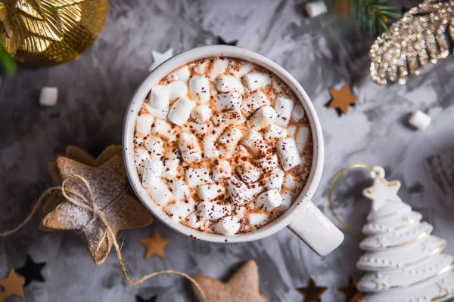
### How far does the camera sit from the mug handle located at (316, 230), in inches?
About 14.4 in

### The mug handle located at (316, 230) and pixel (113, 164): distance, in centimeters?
About 11.6 cm

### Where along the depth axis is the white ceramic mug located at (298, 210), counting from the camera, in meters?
About 0.355 m

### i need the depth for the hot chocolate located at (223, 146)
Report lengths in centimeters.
About 35.3 cm

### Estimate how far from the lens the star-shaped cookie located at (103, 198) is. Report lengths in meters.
About 0.374 m

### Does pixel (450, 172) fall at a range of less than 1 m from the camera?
Yes

